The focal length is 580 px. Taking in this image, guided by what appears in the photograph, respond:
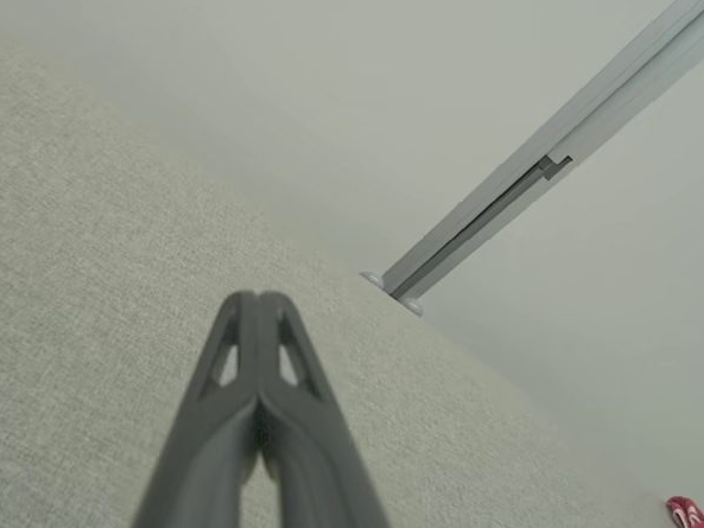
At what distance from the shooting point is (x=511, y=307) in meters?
0.839

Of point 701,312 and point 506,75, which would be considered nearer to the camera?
point 506,75

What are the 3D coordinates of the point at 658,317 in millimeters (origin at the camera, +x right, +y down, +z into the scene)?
(408, 71, 837)

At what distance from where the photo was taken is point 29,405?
0.645 feet

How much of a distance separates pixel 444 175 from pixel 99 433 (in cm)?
59.2

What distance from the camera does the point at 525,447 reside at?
0.442 metres

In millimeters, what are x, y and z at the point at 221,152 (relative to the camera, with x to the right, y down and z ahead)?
(-163, -142, 719)

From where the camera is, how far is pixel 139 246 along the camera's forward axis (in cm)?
30.2

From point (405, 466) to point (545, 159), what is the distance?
1.678 feet

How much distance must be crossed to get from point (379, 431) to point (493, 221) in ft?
1.627

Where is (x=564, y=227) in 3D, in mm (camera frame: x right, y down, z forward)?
(265, -48, 773)

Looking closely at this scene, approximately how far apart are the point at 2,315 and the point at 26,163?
0.357 ft

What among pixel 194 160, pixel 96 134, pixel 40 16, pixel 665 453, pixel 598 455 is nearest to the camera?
pixel 96 134

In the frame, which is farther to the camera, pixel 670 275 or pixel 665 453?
pixel 665 453

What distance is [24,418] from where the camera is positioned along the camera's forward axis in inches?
7.57

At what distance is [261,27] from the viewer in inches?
25.47

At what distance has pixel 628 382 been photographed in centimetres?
89.8

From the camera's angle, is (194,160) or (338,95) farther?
(338,95)

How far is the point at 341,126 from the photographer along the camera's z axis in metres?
0.704

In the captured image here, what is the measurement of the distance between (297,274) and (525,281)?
498 millimetres

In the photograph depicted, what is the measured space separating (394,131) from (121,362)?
53.1 centimetres

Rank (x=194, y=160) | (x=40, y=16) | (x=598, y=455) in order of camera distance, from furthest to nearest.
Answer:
(x=40, y=16) → (x=598, y=455) → (x=194, y=160)

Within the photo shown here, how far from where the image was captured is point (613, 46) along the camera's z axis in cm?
65.7
